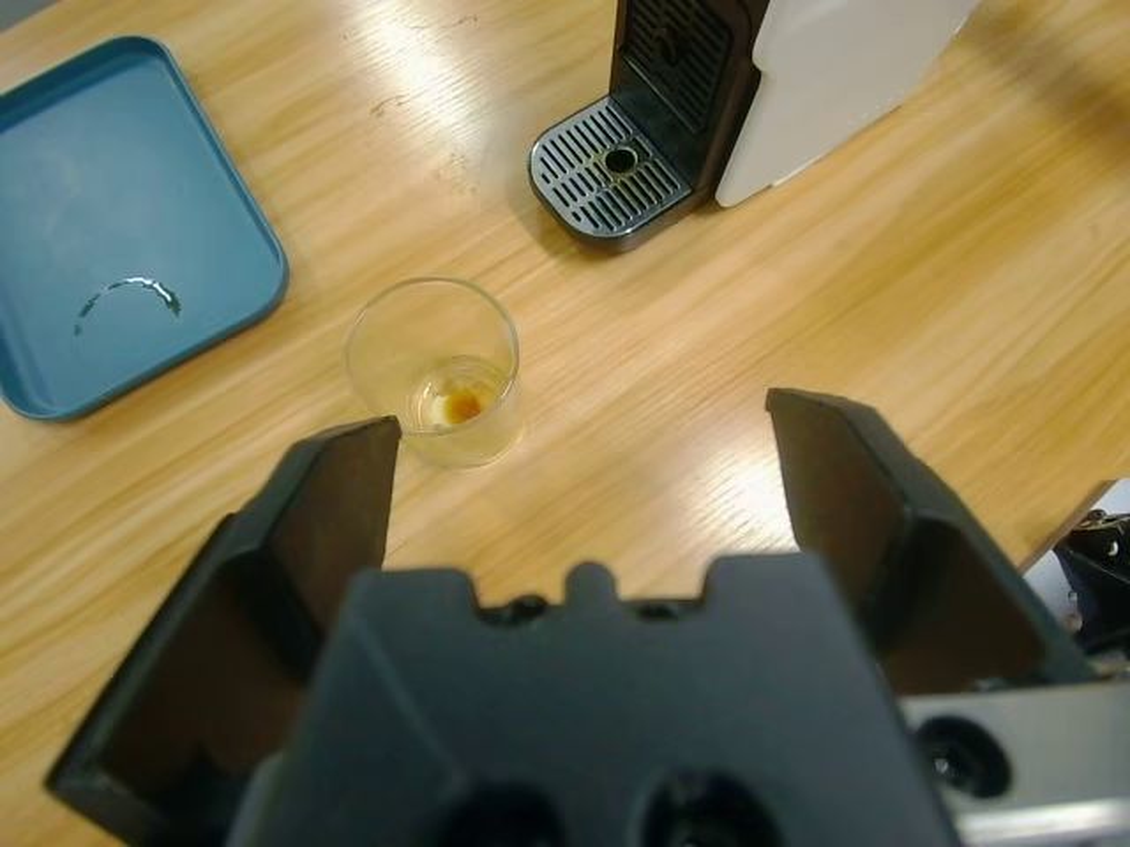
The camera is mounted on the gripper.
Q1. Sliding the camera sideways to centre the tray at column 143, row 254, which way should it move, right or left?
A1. Left

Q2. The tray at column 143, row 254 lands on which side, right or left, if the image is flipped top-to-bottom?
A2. Left

